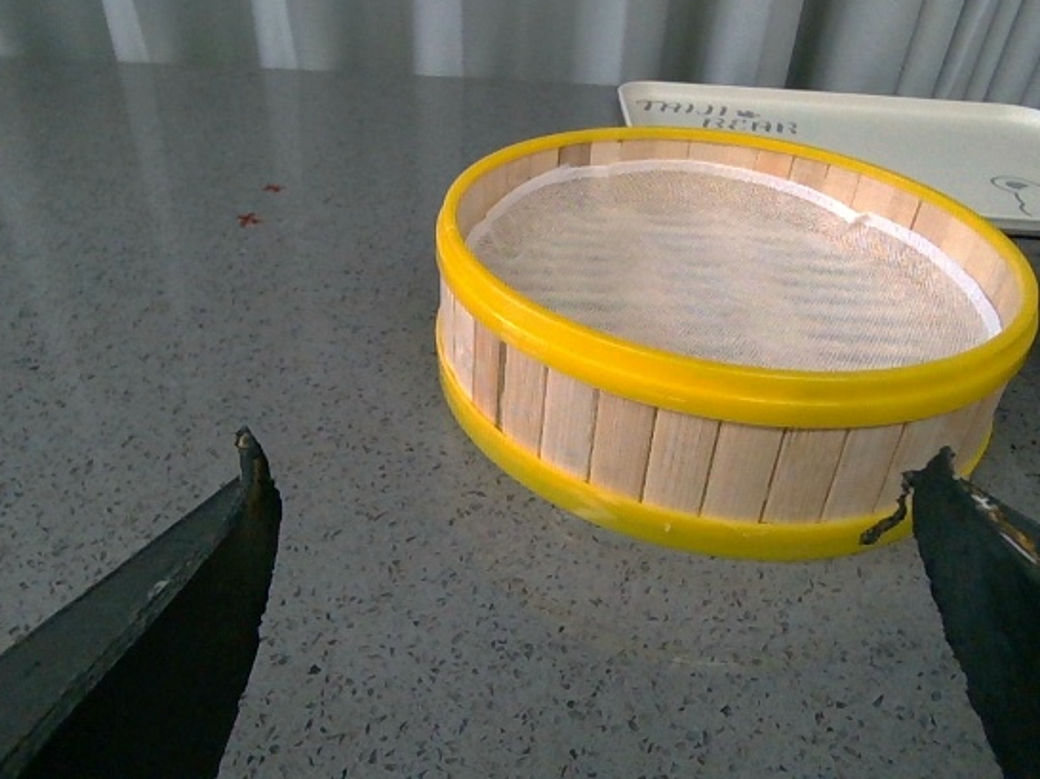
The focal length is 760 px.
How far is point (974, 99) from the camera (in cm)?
72.6
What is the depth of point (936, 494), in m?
0.095
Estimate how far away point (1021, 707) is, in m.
0.081
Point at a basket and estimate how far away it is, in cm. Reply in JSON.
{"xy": [667, 446], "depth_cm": 21.9}
